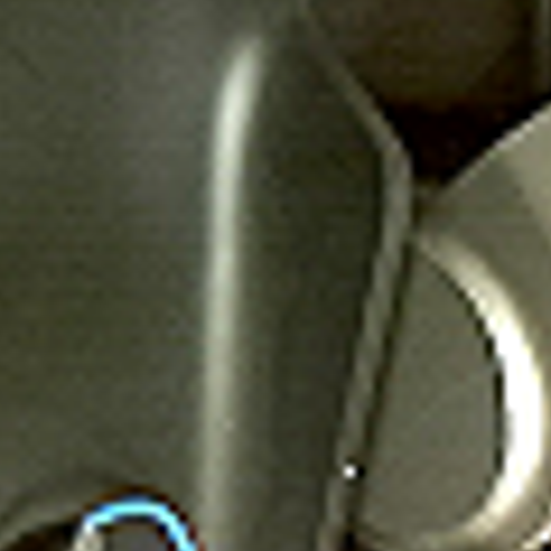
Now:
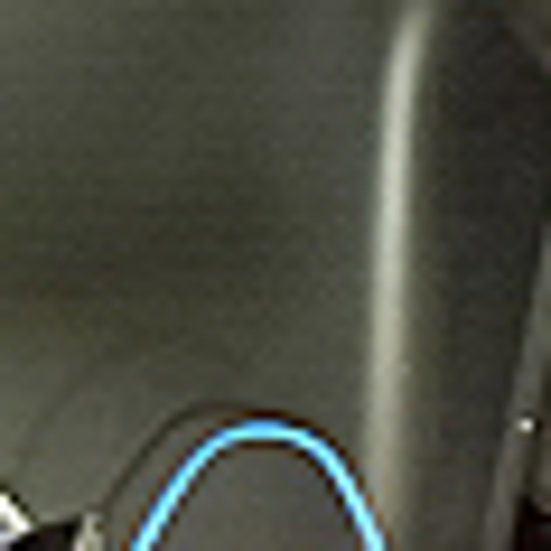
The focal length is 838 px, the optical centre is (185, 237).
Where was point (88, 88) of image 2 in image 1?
out of view
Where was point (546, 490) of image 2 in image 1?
[368, 527]
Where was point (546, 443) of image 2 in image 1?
[368, 485]
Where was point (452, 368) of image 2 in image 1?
[283, 419]
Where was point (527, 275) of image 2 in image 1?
[354, 327]
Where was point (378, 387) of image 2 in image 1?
[211, 444]
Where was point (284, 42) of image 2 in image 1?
[109, 98]
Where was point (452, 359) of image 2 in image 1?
[283, 410]
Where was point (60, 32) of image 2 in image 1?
out of view
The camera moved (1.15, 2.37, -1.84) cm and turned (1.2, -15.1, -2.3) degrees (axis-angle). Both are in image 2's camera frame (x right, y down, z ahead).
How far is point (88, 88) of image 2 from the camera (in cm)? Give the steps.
Match in image 1: out of view, so can't triangulate
Estimated depth: about 22.0 cm
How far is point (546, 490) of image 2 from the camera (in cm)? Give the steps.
Match in image 1: (368, 527)
Lens distortion: small
Corrected for the turn = (368, 527) rotated by (-1.2, 15.1, 2.3) degrees = (608, 589)
Shift in y = 589 - 490 = 99 px
Pixels from centre = 589 - 237 = 352 px
Depth = (focal length * move down - pixels from centre * move ahead) / shift = (838 * 2.37 - 352 * (-1.84)) / 99 = (1986.06 - (-647.68)) / 99 = 2633.74 / 99 = 26.6 cm
